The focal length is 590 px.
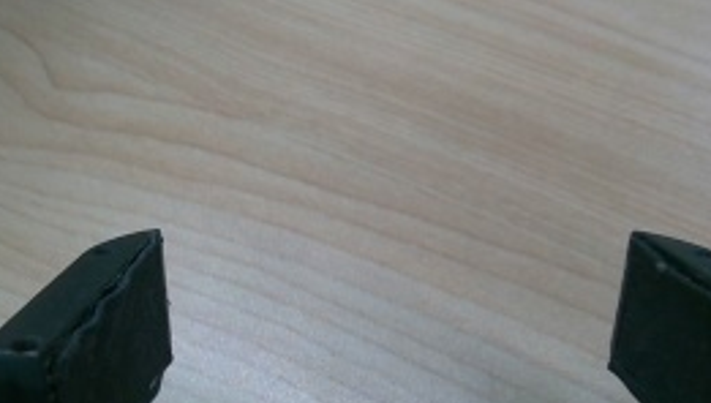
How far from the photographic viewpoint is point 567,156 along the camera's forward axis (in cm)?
16.3

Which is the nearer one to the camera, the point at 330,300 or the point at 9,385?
the point at 9,385

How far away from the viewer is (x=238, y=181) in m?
0.160

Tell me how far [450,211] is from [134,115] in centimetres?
9.6

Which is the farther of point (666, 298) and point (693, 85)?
point (693, 85)

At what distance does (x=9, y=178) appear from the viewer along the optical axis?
16.1 centimetres

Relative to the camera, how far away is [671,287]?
82 millimetres

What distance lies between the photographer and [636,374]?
9.1 cm

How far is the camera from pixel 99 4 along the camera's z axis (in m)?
0.200

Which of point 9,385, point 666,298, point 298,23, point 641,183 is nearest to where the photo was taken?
point 9,385

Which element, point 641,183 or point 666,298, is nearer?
point 666,298

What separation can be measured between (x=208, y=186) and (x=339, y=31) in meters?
0.068

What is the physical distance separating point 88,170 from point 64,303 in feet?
0.334

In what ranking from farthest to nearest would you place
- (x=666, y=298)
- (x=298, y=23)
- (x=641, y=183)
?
(x=298, y=23) → (x=641, y=183) → (x=666, y=298)

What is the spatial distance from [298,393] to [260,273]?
0.103 ft

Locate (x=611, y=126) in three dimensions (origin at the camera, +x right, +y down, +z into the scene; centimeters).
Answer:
(7.1, -2.1, 16.8)

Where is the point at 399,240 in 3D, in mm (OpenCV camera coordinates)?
(11, 10, 149)

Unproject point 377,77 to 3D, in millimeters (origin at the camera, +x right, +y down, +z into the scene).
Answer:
(6, -37, 180)

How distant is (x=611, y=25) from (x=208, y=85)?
12.7cm

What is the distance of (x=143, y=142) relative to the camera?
16.7 centimetres

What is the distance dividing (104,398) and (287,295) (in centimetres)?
7.1

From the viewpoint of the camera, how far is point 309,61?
0.184 m

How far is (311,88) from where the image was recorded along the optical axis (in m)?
0.178
